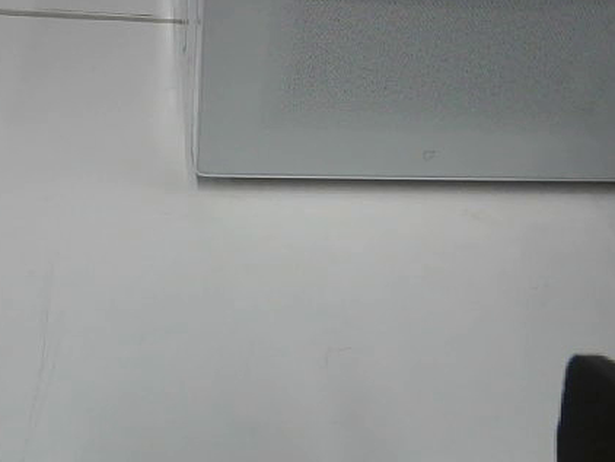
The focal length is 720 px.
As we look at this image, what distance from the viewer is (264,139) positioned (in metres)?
0.513

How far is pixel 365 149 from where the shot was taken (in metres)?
0.530

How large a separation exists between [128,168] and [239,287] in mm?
144

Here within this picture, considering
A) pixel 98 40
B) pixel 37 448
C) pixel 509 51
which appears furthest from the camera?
pixel 98 40

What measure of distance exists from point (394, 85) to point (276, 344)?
0.634 ft

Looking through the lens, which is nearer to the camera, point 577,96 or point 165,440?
point 165,440

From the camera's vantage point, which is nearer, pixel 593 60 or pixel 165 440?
pixel 165 440

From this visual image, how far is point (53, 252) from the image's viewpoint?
47.8 centimetres

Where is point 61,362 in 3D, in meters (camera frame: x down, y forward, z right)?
(0.078, 0.420, -0.145)

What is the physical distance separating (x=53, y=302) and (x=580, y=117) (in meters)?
0.387

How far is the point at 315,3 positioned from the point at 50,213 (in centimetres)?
23.3

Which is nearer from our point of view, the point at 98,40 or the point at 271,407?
the point at 271,407

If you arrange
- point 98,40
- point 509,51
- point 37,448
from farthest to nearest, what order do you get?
point 98,40 > point 509,51 > point 37,448

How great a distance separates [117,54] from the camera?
2.114 feet

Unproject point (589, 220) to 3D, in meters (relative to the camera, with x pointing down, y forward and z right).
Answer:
(-0.007, 0.545, 0.208)

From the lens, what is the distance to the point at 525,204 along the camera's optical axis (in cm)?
55.2

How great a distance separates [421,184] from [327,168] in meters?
0.076

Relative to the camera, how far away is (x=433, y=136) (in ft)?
1.732

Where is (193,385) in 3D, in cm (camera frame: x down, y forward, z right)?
(9.0, 41.6, -6.7)

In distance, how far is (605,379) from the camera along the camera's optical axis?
0.110 m

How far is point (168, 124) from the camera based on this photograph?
0.581 meters

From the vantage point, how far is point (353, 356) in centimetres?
43.8

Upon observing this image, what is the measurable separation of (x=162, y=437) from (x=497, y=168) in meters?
0.322
